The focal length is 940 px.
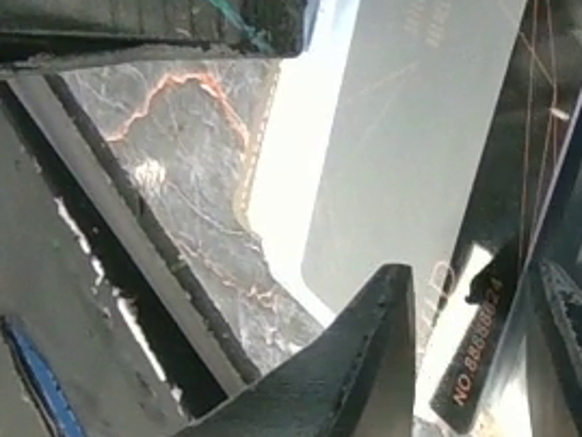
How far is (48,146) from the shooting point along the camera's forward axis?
339 mm

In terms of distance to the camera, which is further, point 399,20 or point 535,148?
point 399,20

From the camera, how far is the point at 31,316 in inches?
13.63

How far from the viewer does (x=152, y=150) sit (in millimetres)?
269

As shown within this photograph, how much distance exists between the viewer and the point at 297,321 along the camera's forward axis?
0.22 metres

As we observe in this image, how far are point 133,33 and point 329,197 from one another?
0.160 feet

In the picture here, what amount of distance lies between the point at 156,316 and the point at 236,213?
2.48 inches

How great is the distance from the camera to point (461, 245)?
6.25 inches

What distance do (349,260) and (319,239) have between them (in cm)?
1.1

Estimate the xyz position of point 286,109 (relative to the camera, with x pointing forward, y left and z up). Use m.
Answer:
(0.202, 0.000, 0.023)

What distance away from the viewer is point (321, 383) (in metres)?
0.10

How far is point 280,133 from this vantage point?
20.7 centimetres

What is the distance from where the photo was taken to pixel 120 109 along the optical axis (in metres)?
0.28

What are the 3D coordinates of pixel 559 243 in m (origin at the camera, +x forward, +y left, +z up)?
(0.143, -0.042, -0.004)

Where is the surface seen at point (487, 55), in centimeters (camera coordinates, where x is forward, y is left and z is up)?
(14.7, -3.2, 2.6)

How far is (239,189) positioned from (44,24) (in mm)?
71

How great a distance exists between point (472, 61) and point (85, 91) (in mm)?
174

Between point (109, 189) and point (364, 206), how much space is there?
0.14m

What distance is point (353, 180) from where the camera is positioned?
183 millimetres
